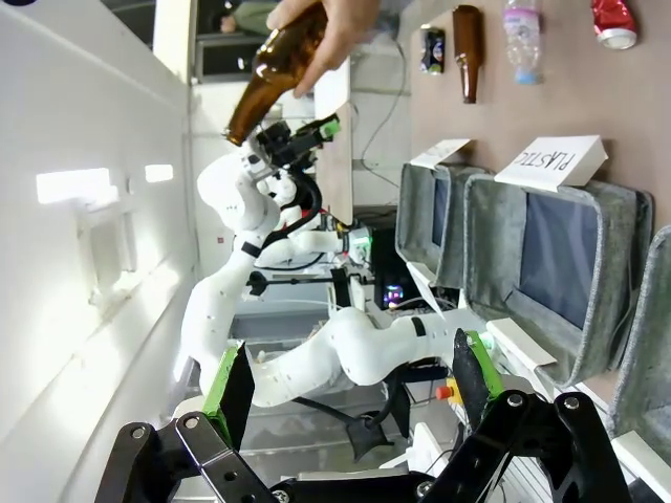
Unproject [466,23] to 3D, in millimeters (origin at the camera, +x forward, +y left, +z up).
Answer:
(531, -234, 402)

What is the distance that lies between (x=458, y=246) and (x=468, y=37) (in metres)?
0.360

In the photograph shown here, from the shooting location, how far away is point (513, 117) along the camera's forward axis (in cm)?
53.8

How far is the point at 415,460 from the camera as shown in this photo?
42.29 inches

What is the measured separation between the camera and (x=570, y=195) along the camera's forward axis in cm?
31.9

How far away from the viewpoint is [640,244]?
0.301m

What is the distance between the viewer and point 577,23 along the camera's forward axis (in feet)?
1.110

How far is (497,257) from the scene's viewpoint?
54.3cm

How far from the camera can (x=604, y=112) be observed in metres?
0.346

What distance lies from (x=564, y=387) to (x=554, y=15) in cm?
47.6

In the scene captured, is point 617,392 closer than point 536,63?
Yes

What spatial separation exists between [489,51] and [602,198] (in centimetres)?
39.4

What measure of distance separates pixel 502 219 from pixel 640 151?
0.246 meters

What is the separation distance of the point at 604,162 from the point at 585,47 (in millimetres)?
150

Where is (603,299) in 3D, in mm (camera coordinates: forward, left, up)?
(300, -264, -36)

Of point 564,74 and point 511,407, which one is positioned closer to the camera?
point 511,407

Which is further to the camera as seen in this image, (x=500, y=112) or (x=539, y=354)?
(x=500, y=112)

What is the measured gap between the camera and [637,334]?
0.803 feet

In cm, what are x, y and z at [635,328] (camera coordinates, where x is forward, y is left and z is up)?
(24.5, -26.0, -5.7)

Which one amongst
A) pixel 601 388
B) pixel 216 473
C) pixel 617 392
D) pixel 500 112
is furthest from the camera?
pixel 500 112

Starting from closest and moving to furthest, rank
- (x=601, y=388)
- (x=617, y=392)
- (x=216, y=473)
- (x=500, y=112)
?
(x=216, y=473) < (x=617, y=392) < (x=601, y=388) < (x=500, y=112)

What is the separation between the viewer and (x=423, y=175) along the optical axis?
73.3 centimetres

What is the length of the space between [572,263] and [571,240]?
30mm
